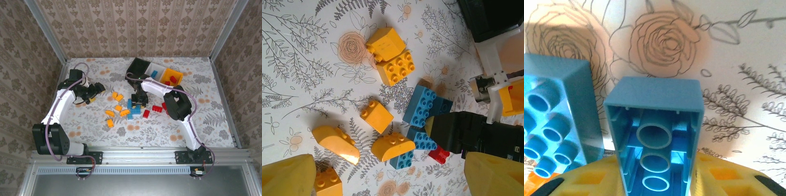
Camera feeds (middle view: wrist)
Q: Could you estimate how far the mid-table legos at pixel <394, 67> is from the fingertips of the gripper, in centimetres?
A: About 16.5 centimetres.
